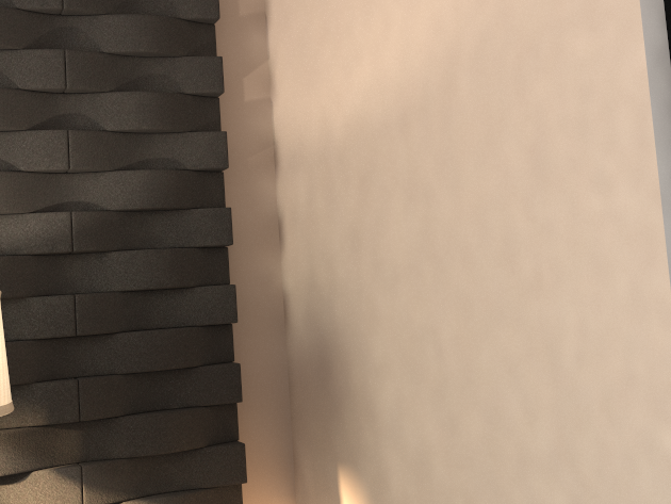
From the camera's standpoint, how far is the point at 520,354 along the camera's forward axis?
153cm

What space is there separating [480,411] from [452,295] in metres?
0.21

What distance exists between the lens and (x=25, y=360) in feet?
7.25

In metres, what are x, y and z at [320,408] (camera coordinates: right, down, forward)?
(-0.04, 0.39, 2.35)

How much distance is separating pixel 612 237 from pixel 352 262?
900mm

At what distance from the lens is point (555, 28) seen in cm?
139

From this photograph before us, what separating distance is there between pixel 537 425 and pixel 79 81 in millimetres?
1418

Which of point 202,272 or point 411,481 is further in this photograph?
point 202,272

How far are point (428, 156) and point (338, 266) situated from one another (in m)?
0.51

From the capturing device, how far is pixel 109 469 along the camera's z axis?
227 cm

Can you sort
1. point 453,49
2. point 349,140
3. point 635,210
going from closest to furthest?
point 635,210 → point 453,49 → point 349,140

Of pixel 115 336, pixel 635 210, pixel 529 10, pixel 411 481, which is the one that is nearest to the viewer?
pixel 635 210

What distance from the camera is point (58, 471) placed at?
2217mm

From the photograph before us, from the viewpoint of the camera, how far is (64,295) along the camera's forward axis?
88.4 inches

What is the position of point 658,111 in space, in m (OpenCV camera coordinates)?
(0.43, -0.19, 1.22)

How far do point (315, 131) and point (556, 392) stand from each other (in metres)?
1.06

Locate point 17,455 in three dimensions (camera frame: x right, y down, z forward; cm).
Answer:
(-72, 46, 219)

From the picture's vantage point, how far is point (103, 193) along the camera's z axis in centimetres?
232

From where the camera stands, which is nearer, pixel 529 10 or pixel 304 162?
pixel 529 10

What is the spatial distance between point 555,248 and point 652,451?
329mm

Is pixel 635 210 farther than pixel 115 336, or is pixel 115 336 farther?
pixel 115 336

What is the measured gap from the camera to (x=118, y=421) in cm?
230

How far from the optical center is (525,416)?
152 centimetres
